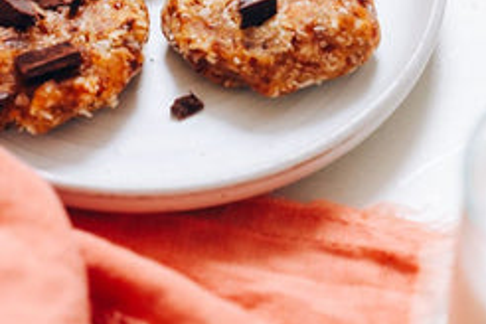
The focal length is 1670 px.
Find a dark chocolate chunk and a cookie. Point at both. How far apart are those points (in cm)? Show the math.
Dark chocolate chunk: pixel (48, 62), depth ≈ 45.9 cm
Cookie: pixel (269, 4), depth ≈ 47.5 cm
Gap across the image ≈ 6.3 cm
Depth gap = 47.5 − 45.9 = 1.6 cm
Total distance = √(gap across the image² + depth gap²) = √(6.3² + 1.6²) = 6.5 cm
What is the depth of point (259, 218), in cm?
46.7
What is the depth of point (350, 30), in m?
0.477
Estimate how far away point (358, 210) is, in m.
0.471
